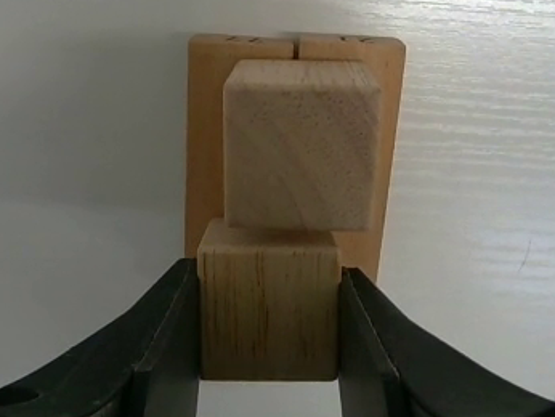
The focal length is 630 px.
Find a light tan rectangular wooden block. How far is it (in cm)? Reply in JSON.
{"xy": [268, 281], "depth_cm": 12.8}
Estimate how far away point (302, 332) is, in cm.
13.0
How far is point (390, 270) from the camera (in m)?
0.178
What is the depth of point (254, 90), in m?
0.118
